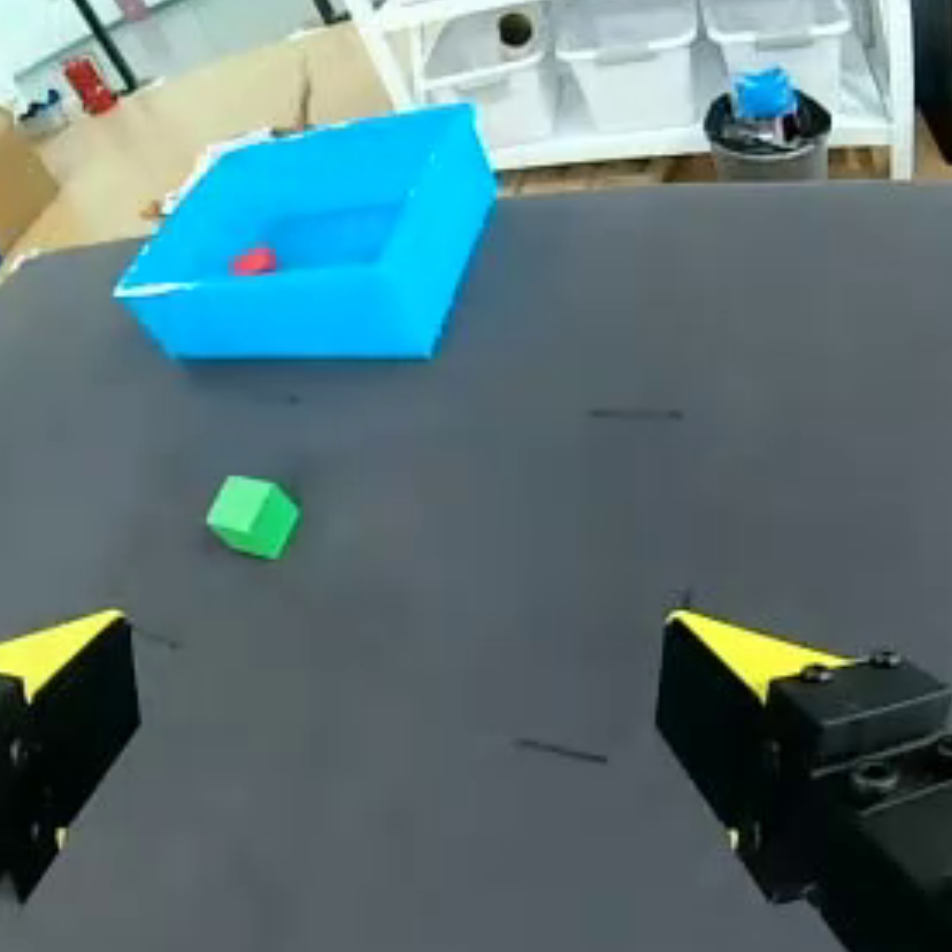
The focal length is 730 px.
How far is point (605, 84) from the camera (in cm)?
143.1
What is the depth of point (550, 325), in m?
0.396
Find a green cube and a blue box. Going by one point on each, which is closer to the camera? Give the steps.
Green cube: pixel (250, 512), depth ≈ 34.8 cm
Blue box: pixel (374, 205), depth ≈ 54.4 cm
Depths: 34.8 < 54.4
Answer: green cube
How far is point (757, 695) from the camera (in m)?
0.078
